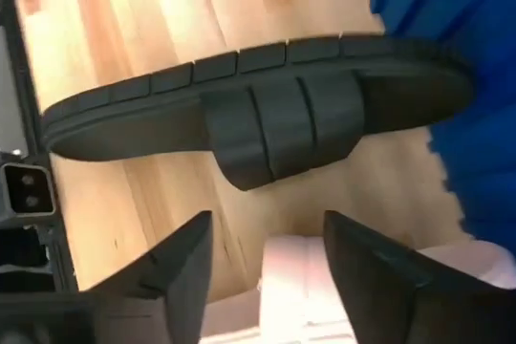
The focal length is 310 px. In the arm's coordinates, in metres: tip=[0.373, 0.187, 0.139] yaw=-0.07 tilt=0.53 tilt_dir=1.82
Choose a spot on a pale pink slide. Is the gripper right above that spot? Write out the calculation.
Pale pink slide: at (300, 272)
Where the gripper would land: (291, 218)
Error right in the image ≈ 0.008 m
Error up in the image ≈ -0.027 m
Image right, in the arm's axes = (cos(yaw), sin(yaw)) = (cos(-0.07), sin(-0.07)) = (0.998, -0.070)
Image up, in the arm's axes = (-sin(yaw), cos(yaw)) = (0.070, 0.998)
Move = error right * image right + error up * image up = 0.008 * (0.998, -0.070) + (-0.027) * (0.070, 0.998) = (0.006, -0.028) m
Target = tip + move = (0.373, 0.187) + (0.006, -0.028) = (0.379, 0.159) m
Distance to move = sqrt(0.006^2 + (-0.028)^2) = 0.029 m
Lined up (within 0.02 m)? 0.029 >= 0.02, so no
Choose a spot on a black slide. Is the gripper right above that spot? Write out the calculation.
Black slide: at (257, 105)
Where the gripper would land: (291, 218)
Error right in the image ≈ -0.011 m
Error up in the image ≈ 0.057 m
Image right, in the arm's axes = (cos(yaw), sin(yaw)) = (cos(-0.07), sin(-0.07)) = (0.998, -0.070)
Image up, in the arm's axes = (-sin(yaw), cos(yaw)) = (0.070, 0.998)
Move = error right * image right + error up * image up = -0.011 * (0.998, -0.070) + 0.057 * (0.070, 0.998) = (-0.007, 0.058) m
Target = tip + move = (0.373, 0.187) + (-0.007, 0.058) = (0.366, 0.245) m
Distance to move = sqrt((-0.007)^2 + 0.058^2) = 0.058 m
Lined up (within 0.02 m)? 0.058 >= 0.02, so no
